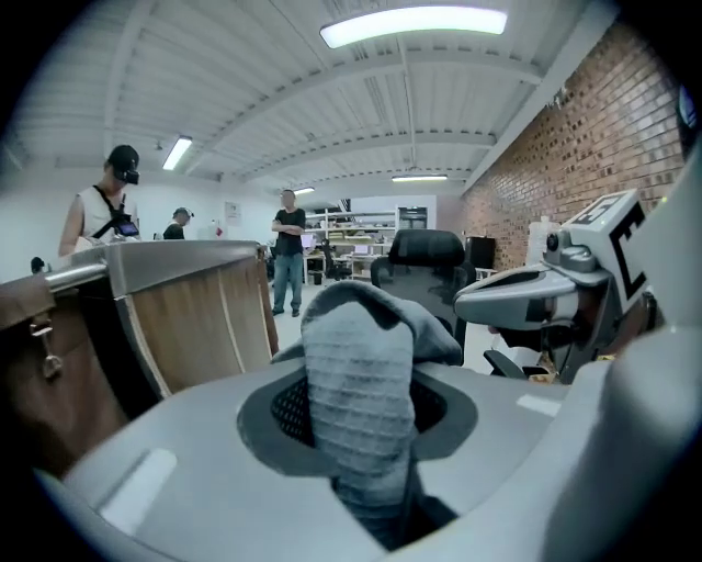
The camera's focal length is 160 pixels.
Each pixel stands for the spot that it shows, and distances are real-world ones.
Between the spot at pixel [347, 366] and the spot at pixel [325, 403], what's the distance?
1.0 in.

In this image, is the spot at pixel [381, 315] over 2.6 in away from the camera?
Yes.

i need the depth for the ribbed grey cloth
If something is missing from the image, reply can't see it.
3.0 in.

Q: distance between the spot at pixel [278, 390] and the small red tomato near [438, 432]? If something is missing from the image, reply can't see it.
can't see it

